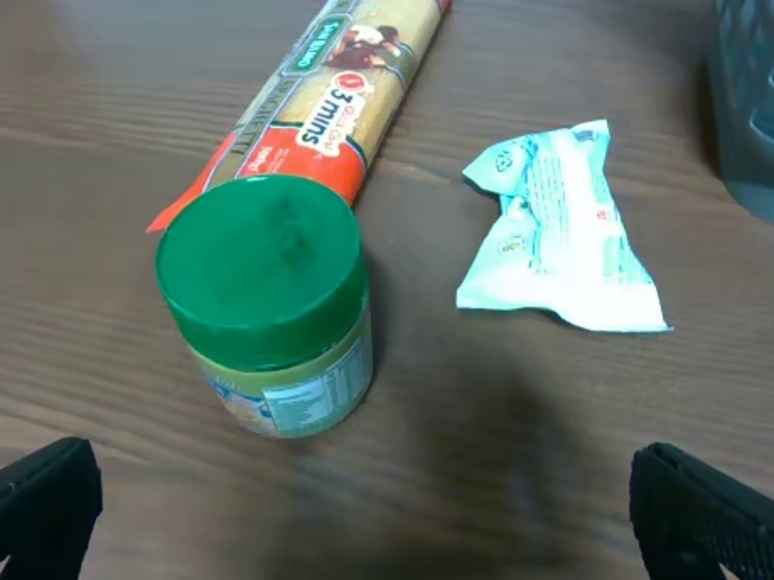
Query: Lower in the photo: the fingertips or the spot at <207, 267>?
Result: The fingertips
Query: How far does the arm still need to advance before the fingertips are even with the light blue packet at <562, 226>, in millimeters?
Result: 142 mm
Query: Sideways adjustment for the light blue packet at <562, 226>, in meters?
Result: Right by 0.083 m
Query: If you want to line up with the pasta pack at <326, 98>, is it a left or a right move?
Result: Left
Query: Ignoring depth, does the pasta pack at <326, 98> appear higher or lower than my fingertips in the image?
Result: Higher
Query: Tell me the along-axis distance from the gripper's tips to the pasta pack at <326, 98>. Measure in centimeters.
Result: 24.7 cm
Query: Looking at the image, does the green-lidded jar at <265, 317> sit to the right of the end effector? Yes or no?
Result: No
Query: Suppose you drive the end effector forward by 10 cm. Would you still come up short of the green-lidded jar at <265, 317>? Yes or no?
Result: No
